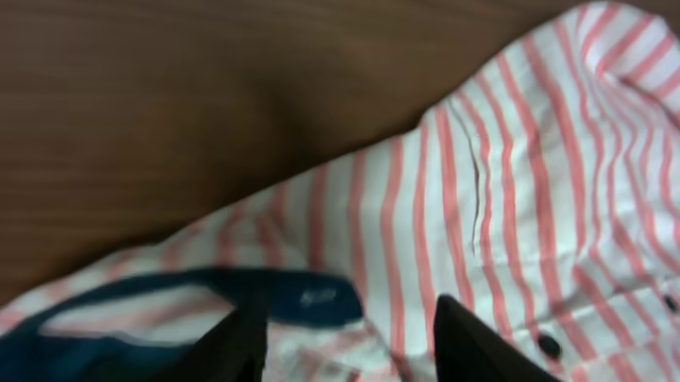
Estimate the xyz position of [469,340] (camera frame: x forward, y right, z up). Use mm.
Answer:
(68, 25, -29)

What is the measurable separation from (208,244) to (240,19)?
15.3cm

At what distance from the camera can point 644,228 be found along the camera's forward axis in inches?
9.60

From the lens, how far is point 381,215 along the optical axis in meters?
0.211

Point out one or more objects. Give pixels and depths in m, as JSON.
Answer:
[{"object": "collar", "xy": [308, 299], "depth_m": 0.172}]

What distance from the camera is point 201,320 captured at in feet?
0.547

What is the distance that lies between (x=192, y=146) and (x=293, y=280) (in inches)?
3.88

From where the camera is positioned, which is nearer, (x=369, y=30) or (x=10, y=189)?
(x=10, y=189)

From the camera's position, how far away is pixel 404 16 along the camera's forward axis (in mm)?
257

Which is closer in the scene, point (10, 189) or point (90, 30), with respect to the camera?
point (10, 189)

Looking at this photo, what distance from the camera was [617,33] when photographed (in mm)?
276

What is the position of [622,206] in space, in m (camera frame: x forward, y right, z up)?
(0.246, 0.201, -0.011)

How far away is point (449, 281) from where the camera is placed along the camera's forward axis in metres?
0.206

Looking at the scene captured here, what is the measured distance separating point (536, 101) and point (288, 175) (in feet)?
0.636

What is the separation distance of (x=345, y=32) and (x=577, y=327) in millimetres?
247

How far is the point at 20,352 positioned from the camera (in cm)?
15.2

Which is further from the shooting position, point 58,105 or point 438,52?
point 438,52

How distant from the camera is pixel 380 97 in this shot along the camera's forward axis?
0.234 metres
